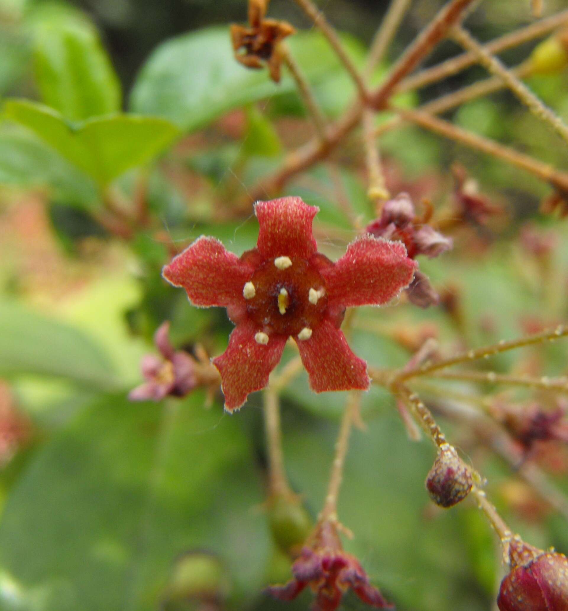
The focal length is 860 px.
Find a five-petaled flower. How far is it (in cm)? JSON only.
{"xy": [290, 298], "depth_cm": 4.6}
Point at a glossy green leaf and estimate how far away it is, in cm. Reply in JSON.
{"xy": [218, 77], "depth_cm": 6.7}
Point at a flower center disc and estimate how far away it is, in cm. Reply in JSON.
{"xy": [287, 297], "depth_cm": 4.6}
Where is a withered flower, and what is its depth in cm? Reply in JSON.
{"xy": [414, 242], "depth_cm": 4.4}
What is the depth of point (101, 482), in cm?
6.3
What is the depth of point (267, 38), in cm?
4.9
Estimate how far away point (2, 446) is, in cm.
8.3
